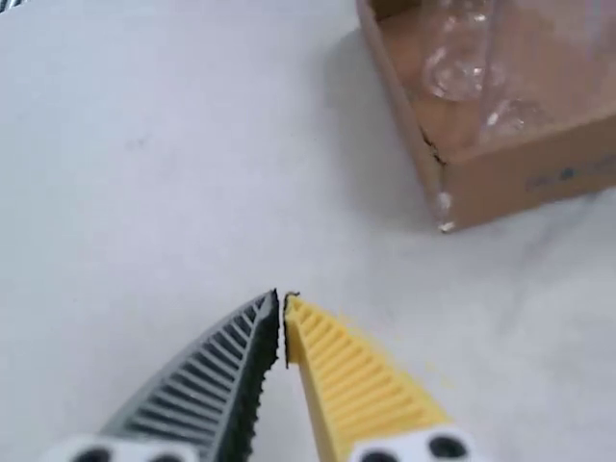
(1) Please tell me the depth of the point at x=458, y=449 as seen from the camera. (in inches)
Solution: 3.0 inches, roughly.
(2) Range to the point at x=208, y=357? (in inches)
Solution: Depth: 3.9 inches.
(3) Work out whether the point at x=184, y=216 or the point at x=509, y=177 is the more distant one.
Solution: The point at x=184, y=216 is the farther one.
